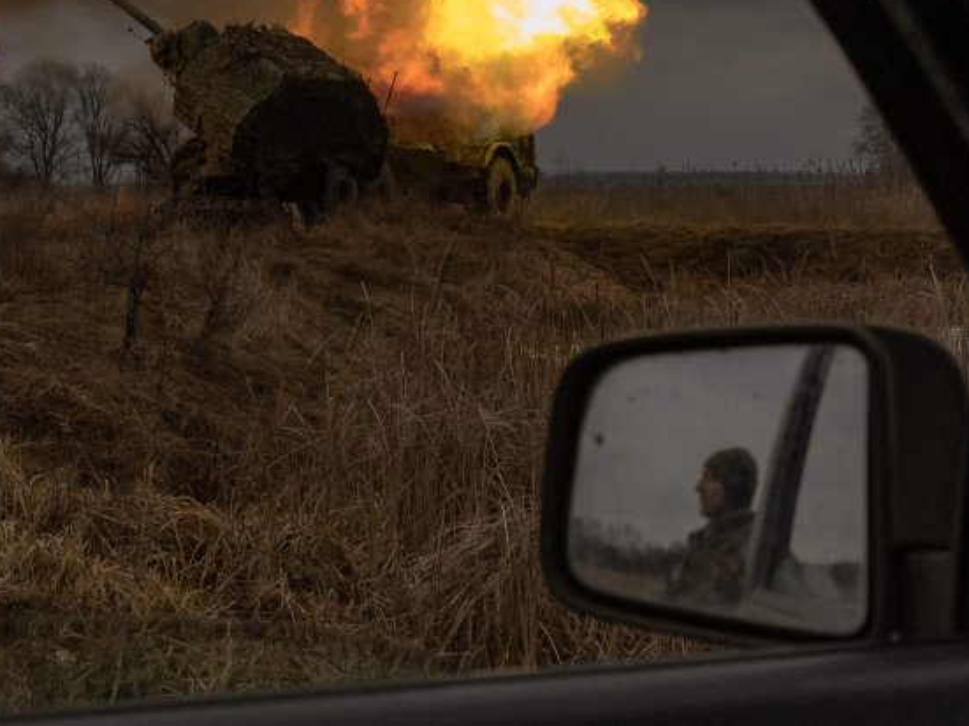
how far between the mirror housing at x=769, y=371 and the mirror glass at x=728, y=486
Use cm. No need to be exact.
approx 7 centimeters

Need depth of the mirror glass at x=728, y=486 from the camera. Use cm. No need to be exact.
Approximately 145 centimeters.

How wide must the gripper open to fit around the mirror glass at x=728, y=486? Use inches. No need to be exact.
Just about 7 inches.

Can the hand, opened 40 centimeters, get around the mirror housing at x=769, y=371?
yep

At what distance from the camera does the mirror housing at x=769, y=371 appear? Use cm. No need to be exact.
Roughly 146 centimeters from the viewpoint.

